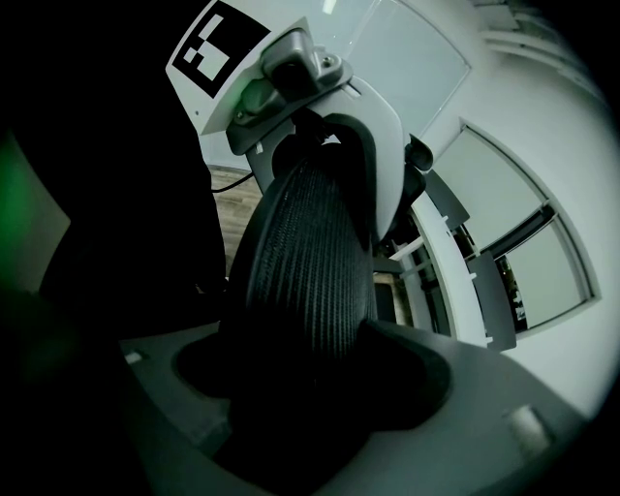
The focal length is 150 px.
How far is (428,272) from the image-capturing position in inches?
63.23

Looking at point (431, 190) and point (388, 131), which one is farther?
point (431, 190)

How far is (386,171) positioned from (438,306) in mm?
2293

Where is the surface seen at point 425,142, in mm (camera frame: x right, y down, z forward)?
(1468, -1321, 1332)

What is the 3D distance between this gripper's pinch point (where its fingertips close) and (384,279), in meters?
1.837

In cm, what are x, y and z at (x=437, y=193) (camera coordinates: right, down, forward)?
(147.5, -61.9, 132.5)

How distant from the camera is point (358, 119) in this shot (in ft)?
0.213

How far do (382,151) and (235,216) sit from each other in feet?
4.963

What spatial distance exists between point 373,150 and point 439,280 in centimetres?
110.8

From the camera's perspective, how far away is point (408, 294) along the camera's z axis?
154.0 cm

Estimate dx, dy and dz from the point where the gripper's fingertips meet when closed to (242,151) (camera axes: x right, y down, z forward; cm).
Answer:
(-4.5, -12.5, -1.3)

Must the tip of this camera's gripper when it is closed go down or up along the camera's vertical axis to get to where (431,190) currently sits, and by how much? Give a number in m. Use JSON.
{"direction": "up", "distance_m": 0.731}

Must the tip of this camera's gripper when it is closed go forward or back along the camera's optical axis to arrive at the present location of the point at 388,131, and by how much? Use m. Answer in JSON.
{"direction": "back", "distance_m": 0.043}

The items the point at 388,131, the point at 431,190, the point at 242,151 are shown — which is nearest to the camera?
the point at 388,131

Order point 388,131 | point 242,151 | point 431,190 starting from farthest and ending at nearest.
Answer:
point 431,190
point 242,151
point 388,131

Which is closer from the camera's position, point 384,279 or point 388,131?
point 388,131

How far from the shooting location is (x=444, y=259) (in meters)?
0.818

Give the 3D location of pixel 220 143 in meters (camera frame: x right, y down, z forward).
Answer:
(-1.070, -1.220, 1.359)

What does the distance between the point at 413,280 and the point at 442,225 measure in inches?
32.96

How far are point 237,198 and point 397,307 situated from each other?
87.68 inches

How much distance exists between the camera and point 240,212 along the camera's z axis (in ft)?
4.533

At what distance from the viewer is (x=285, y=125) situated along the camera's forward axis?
8.1 centimetres

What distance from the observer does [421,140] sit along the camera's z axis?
4.348 ft

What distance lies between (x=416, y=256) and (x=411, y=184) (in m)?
1.387

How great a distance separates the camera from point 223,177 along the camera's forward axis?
1.526 m

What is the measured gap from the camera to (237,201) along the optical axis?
4.721 feet
